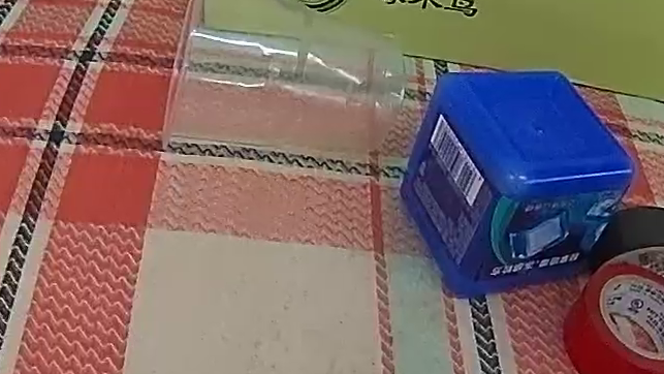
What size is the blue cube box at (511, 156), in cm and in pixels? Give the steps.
Real size ≈ 7.1 cm
Opposite edges: (493, 71), (539, 281)
Size in the image = sqrt((539 - 493)^2 + (281 - 71)^2) = 215 px
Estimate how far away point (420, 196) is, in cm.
26.1
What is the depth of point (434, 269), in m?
0.261
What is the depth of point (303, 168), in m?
0.283
